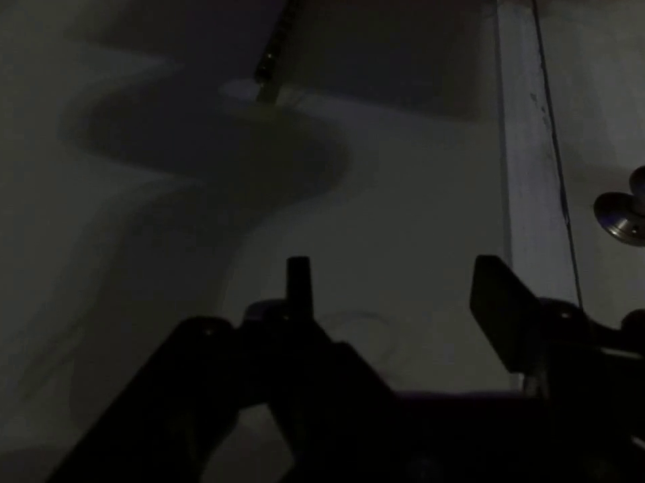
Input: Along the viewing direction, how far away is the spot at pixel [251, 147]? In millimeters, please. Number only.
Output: 502
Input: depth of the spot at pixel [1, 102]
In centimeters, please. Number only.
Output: 49.2
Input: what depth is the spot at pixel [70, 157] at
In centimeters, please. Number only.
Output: 46.5
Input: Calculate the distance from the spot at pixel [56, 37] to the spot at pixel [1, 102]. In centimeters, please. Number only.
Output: 11.5
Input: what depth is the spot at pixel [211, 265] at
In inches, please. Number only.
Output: 16.6
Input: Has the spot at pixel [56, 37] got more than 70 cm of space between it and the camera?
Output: No
